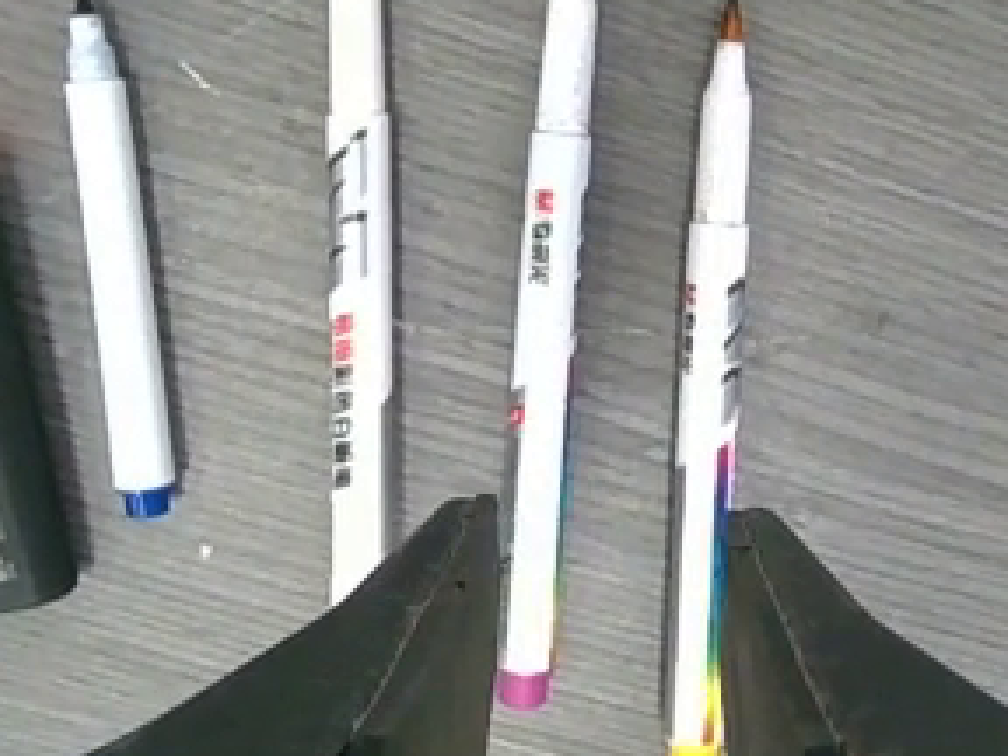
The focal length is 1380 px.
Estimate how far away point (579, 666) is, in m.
0.250
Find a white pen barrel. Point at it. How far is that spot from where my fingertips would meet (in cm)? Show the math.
Where the fingertips would meet: pixel (605, 534), depth ≈ 14.9 cm
White pen barrel: pixel (103, 141), depth ≈ 21.7 cm
Forward = object depth - fingertip depth = 21.7 - 14.9 = 6.8 cm
Right of the fingertips ≈ -8.0 cm
Down from the fingertips ≈ -5.4 cm
Total distance = sqrt(forward^2 + right^2 + down^2) = sqrt(6.8^2 + (-8.0)^2 + (-5.4)^2) = 11.8 cm
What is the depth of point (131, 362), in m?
0.225
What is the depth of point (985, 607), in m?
0.252
